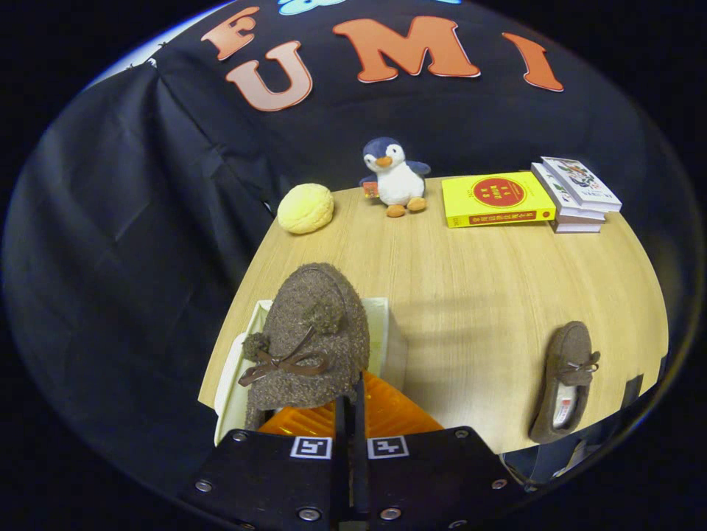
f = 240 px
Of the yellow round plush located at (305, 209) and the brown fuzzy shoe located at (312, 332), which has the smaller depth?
the brown fuzzy shoe
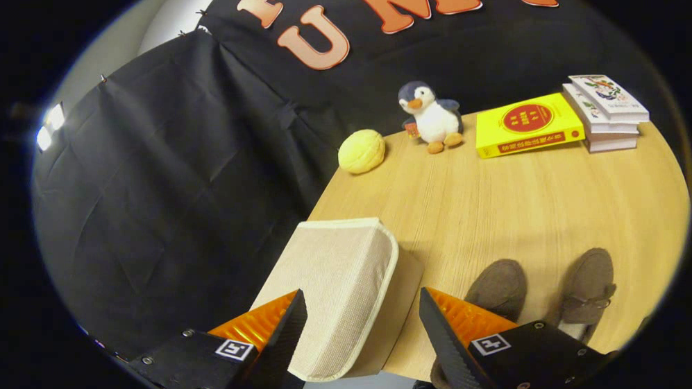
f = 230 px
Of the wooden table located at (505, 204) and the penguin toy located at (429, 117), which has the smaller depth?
the wooden table
